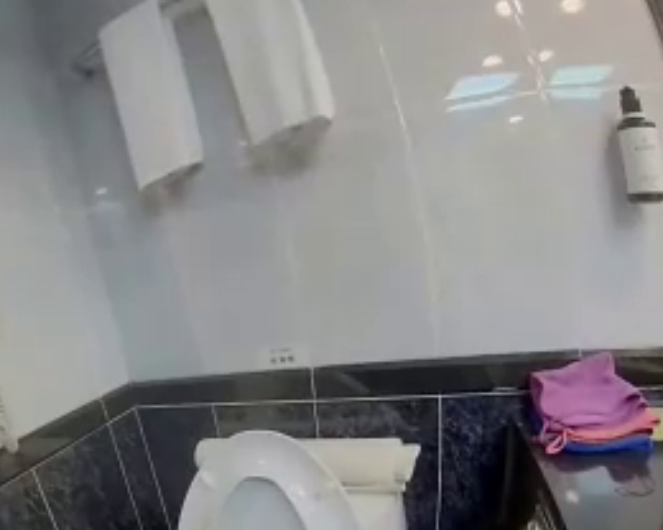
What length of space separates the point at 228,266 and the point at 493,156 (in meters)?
0.49

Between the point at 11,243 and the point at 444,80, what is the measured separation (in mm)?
803

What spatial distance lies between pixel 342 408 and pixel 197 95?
662 millimetres

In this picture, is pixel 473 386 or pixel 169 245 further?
pixel 169 245

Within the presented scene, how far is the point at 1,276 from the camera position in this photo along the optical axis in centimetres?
54.2

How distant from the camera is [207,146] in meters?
0.74

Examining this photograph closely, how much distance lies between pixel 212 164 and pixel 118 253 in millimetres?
296

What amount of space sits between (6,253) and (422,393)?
81.1 centimetres

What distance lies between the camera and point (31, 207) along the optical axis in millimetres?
654

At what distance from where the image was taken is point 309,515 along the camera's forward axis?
49.0 centimetres

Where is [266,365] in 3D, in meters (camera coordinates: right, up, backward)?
(-0.121, -0.194, -0.745)

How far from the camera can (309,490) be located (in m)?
0.52

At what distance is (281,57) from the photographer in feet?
2.01

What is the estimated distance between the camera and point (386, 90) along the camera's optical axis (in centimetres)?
68.6

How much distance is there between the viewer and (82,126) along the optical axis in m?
0.80

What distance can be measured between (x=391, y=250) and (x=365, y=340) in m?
0.16

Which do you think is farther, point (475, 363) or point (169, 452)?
point (169, 452)

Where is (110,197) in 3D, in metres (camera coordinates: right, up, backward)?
(-0.468, 0.178, -0.793)

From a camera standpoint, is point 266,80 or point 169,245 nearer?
point 266,80

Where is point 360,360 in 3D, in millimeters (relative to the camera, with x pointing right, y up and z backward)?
(57, -168, -713)

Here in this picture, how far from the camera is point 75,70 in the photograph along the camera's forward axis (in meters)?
0.79
